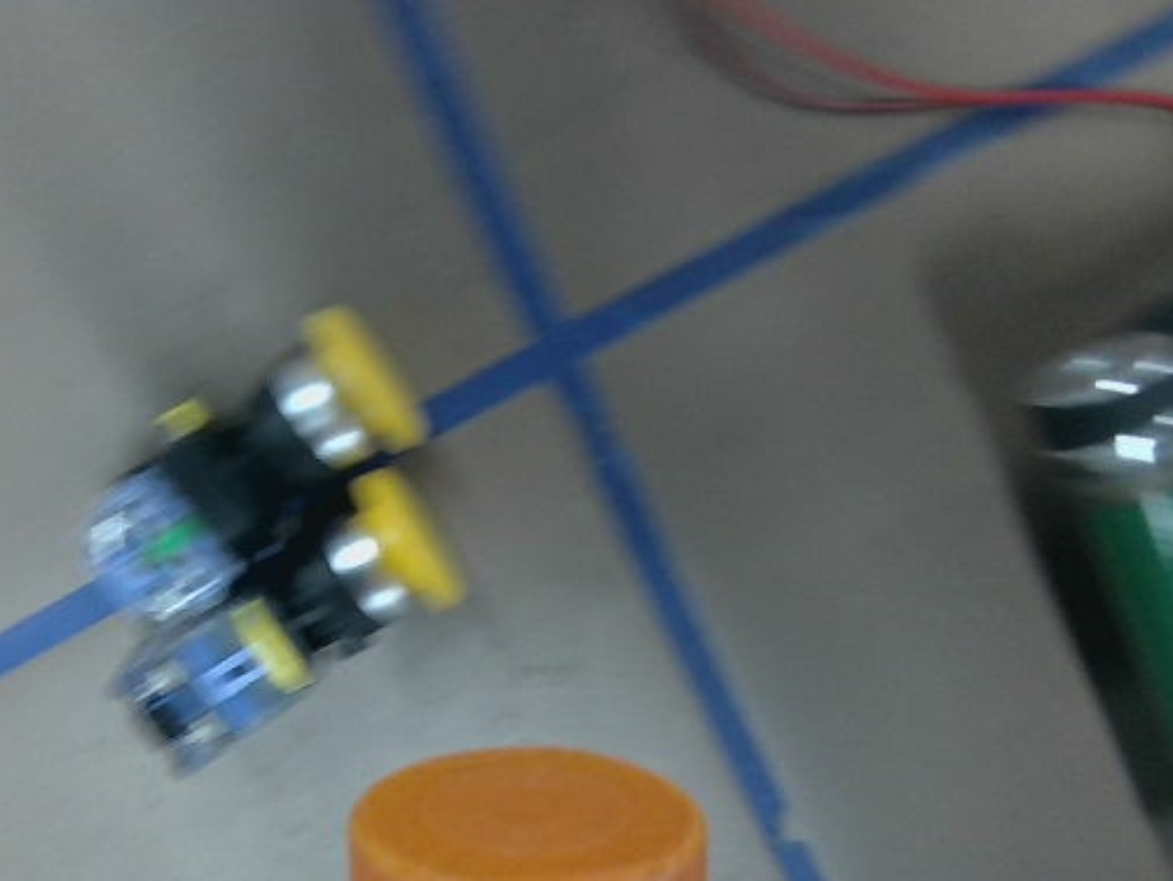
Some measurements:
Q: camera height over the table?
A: about 0.270 metres
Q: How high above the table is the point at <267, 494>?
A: about 0.025 metres
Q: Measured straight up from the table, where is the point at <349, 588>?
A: about 0.035 metres
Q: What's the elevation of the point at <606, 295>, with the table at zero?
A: about 0.000 metres
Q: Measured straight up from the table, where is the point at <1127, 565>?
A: about 0.018 metres
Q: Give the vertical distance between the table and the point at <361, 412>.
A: about 0.029 metres
